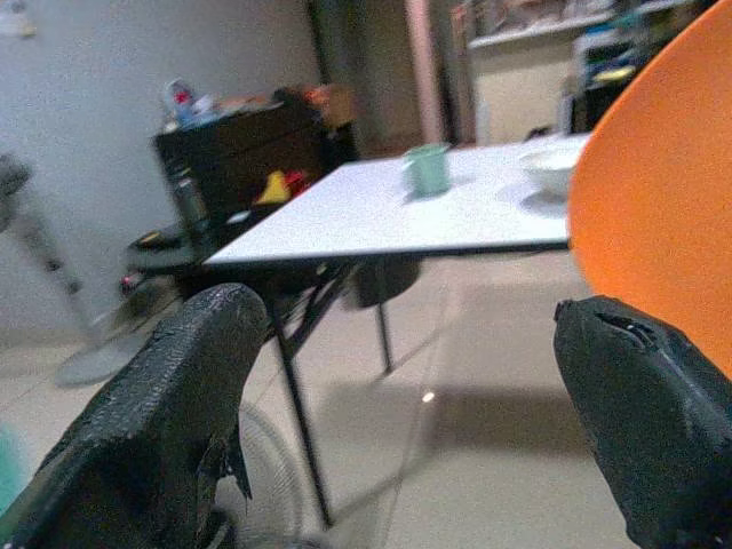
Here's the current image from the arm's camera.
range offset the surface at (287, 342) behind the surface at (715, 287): 62.7 centimeters.
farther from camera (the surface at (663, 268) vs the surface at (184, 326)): The surface at (663, 268).
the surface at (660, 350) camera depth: 7.1 centimeters.
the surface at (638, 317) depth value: 7.8 centimeters.
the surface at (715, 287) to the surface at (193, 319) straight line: 20.5 centimeters.
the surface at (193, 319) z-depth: 7.7 centimeters.
